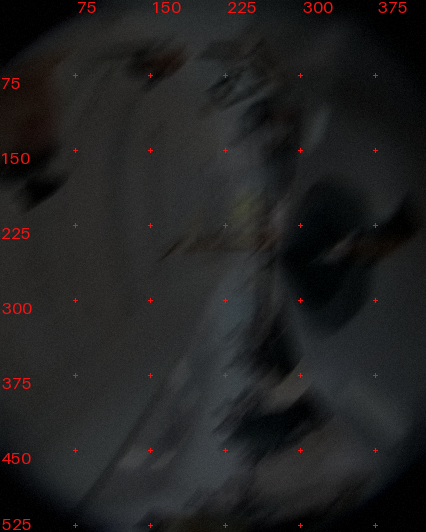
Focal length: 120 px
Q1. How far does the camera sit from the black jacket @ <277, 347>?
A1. around 0.37 metres

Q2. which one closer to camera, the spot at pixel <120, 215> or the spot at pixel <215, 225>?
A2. the spot at pixel <120, 215>

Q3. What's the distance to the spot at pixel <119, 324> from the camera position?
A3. around 2.19 metres

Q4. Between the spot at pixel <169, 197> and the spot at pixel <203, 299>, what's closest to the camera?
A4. the spot at pixel <203, 299>

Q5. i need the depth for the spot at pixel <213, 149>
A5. around 5.48 metres

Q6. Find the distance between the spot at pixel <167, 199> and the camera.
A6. around 4.21 metres

